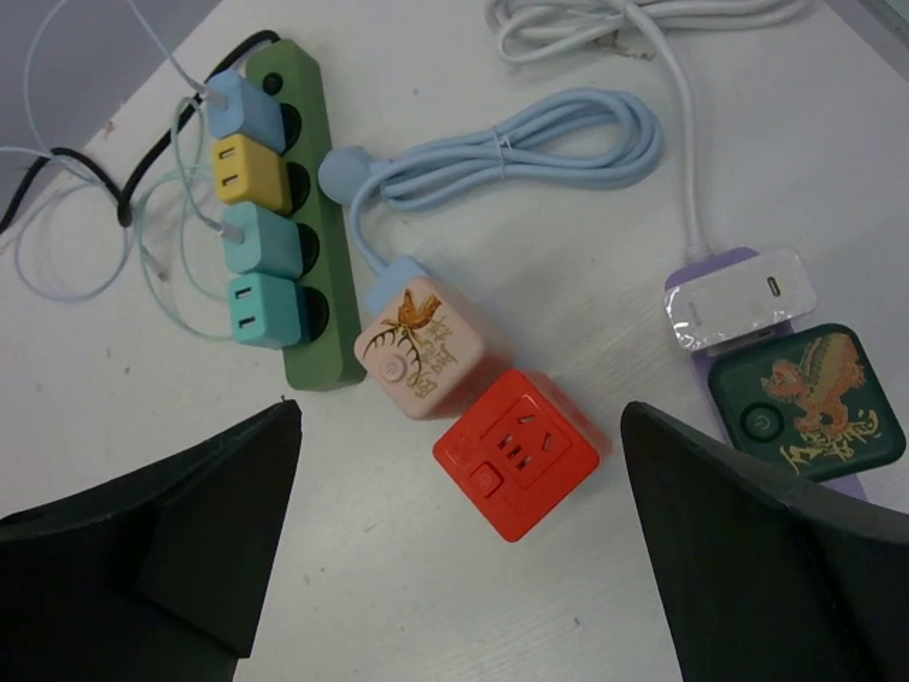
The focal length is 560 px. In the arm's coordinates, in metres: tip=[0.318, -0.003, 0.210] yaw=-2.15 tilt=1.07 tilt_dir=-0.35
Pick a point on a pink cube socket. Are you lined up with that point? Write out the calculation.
Pink cube socket: pixel (419, 348)
Where the gripper would land if lowered vertically: (555, 424)
Gap right in the image ≈ -0.065 m
Gap up in the image ≈ 0.037 m
Image right, in the arm's axes = (cos(yaw), sin(yaw)) = (cos(-2.15), sin(-2.15)) = (-0.547, -0.837)
Image up, in the arm's axes = (-sin(yaw), cos(yaw)) = (0.837, -0.547)
Move = gap right · image right + gap up · image up = -0.065 · (-0.547, -0.837) + 0.037 · (0.837, -0.547) = (0.067, 0.034) m
Target = tip + move = (0.318, -0.003) + (0.067, 0.034) = (0.385, 0.031) m
Distance to move = √(0.067² + 0.034²) = 0.075 m
Lined up (within 0.02 m)? 0.075 ≥ 0.02, so no
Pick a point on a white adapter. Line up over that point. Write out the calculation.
White adapter: pixel (739, 299)
Where the gripper would land if lowered vertically: (555, 424)
Gap right in the image ≈ 0.077 m
Gap up in the image ≈ 0.050 m
Image right, in the arm's axes = (cos(yaw), sin(yaw)) = (cos(-2.15), sin(-2.15)) = (-0.547, -0.837)
Image up, in the arm's axes = (-sin(yaw), cos(yaw)) = (0.837, -0.547)
Move = gap right · image right + gap up · image up = 0.077 · (-0.547, -0.837) + 0.050 · (0.837, -0.547) = (0.000, -0.092) m
Target = tip + move = (0.318, -0.003) + (0.000, -0.092) = (0.318, -0.095) m
Distance to move = √(0.000² + (-0.092)²) = 0.092 m
Lined up already (within 0.02 m)? 0.092 ≥ 0.02, so no
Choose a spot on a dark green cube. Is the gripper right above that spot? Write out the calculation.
Dark green cube: pixel (803, 398)
Where the gripper would land if lowered vertically: (555, 424)
Gap right in the image ≈ 0.097 m
Gap up in the image ≈ 0.009 m
Image right, in the arm's axes = (cos(yaw), sin(yaw)) = (cos(-2.15), sin(-2.15)) = (-0.547, -0.837)
Image up, in the arm's axes = (-sin(yaw), cos(yaw)) = (0.837, -0.547)
Move = gap right · image right + gap up · image up = 0.097 · (-0.547, -0.837) + 0.009 · (0.837, -0.547) = (-0.046, -0.086) m
Target = tip + move = (0.318, -0.003) + (-0.046, -0.086) = (0.272, -0.089) m
Distance to move = √((-0.046)² + (-0.086)²) = 0.098 m
Lined up (within 0.02 m)? 0.098 ≥ 0.02, so no
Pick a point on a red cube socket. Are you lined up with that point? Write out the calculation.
Red cube socket: pixel (519, 455)
Where the gripper would land if lowered vertically: (555, 424)
Gap right in the image ≈ -0.017 m
Gap up in the image ≈ -0.014 m
Image right, in the arm's axes = (cos(yaw), sin(yaw)) = (cos(-2.15), sin(-2.15)) = (-0.547, -0.837)
Image up, in the arm's axes = (-sin(yaw), cos(yaw)) = (0.837, -0.547)
Move = gap right · image right + gap up · image up = -0.017 · (-0.547, -0.837) + (-0.014) · (0.837, -0.547) = (-0.002, 0.022) m
Target = tip + move = (0.318, -0.003) + (-0.002, 0.022) = (0.316, 0.019) m
Distance to move = √((-0.002)² + 0.022²) = 0.022 m
Lined up (within 0.02 m)? 0.022 ≥ 0.02, so no
